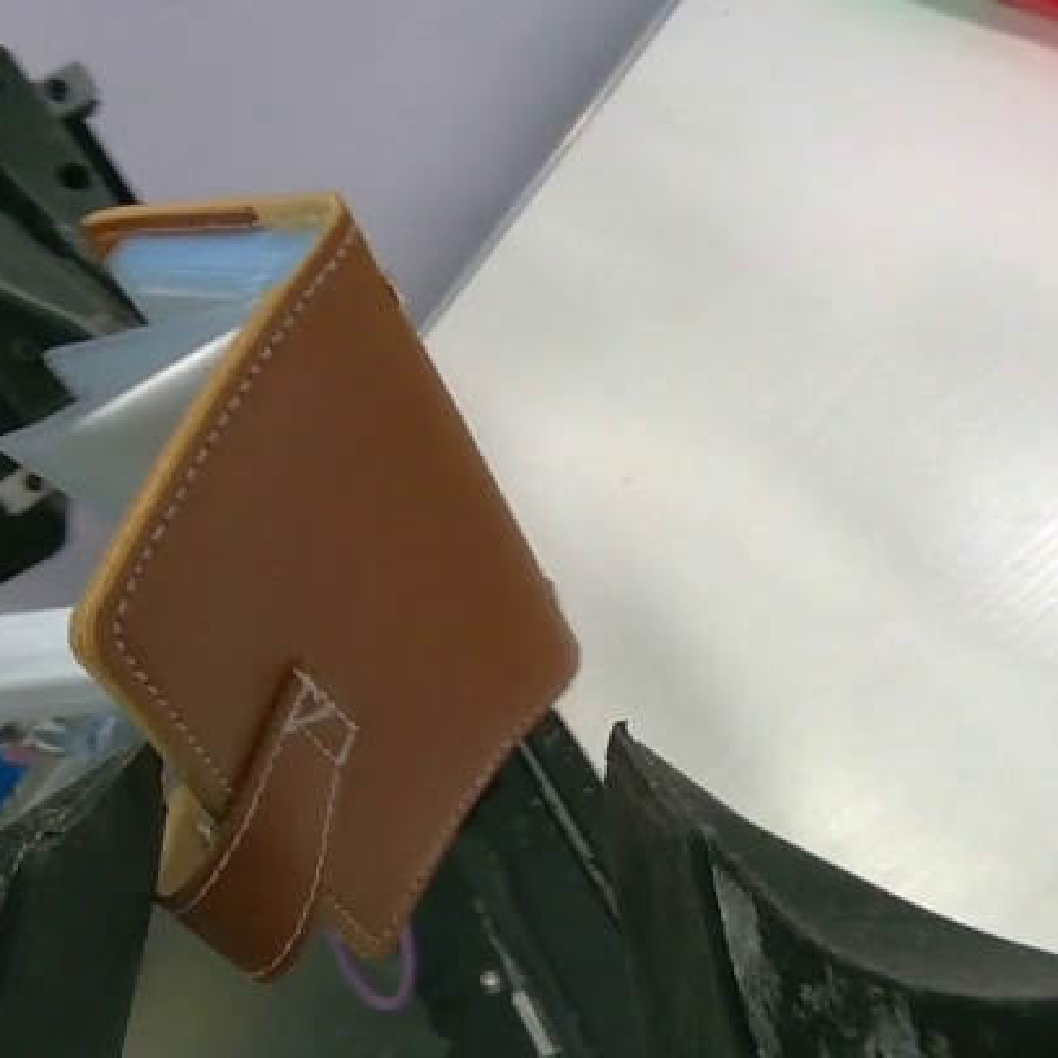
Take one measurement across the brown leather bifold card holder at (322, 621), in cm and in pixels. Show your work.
Actual size: about 13.0 cm
Edge pixels: (174, 205), (411, 903)
Apparent size = sqrt((411 - 174)^2 + (903 - 205)^2) = 737 px
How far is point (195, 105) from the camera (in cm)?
63.9
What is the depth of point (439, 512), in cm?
15.7
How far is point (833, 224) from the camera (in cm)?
51.1
